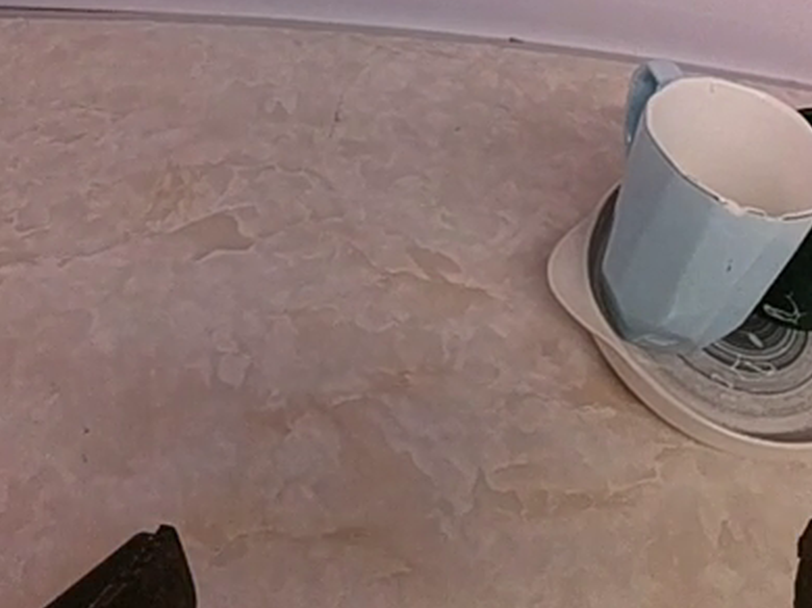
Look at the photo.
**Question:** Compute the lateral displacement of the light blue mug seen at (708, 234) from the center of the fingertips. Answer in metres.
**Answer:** Right: 0.083 metres.

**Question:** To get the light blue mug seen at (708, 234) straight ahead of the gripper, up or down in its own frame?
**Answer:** Down.

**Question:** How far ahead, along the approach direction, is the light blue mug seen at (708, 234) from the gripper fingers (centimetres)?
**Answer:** 16.9 centimetres.

